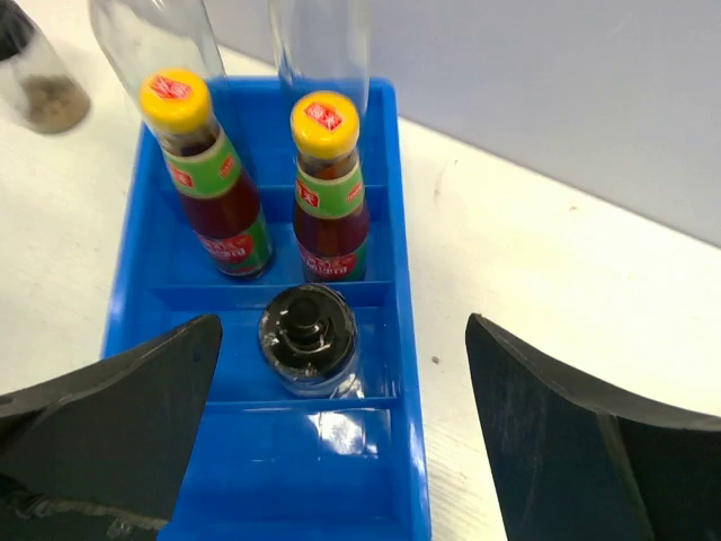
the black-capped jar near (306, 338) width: 5.3cm
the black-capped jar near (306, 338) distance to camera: 23.8cm
